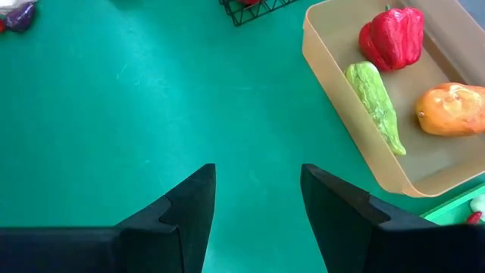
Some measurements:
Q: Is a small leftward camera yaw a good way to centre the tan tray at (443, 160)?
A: no
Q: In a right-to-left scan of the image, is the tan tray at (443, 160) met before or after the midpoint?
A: before
